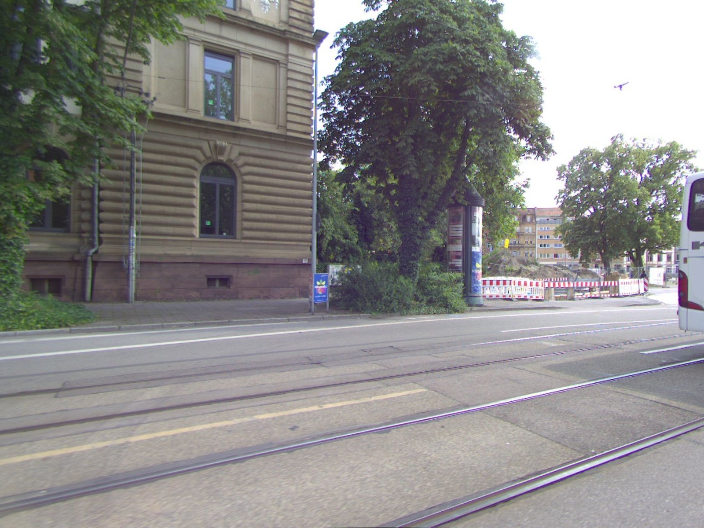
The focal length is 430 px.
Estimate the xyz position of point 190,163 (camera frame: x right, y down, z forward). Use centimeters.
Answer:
(-638, -385, 1773)

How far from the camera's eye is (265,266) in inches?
749

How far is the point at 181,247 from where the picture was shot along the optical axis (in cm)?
1752

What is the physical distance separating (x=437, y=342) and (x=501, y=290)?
1470 cm

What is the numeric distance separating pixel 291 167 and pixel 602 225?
181 ft

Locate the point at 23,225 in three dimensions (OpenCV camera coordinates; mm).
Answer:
(-7780, -884, 10867)

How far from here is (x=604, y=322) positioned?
11381 mm

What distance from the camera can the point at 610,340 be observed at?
872 centimetres

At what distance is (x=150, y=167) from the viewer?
17.1 metres

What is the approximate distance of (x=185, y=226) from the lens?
1758 centimetres

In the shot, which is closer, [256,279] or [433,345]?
[433,345]

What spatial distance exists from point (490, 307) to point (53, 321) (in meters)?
13.9

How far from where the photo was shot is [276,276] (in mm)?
19201

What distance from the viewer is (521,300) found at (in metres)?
19.2

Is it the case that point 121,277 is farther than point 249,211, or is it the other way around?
point 249,211

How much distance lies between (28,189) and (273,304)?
24.5ft

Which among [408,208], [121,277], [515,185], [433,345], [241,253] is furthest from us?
[515,185]

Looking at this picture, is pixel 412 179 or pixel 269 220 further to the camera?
pixel 269 220

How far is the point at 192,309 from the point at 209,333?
4411 millimetres

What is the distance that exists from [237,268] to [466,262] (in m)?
9.50

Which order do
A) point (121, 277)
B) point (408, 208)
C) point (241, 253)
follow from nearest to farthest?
point (408, 208), point (121, 277), point (241, 253)

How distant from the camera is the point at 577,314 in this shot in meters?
13.4

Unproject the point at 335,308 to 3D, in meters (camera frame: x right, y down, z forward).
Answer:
(-0.54, 1.42, 14.53)
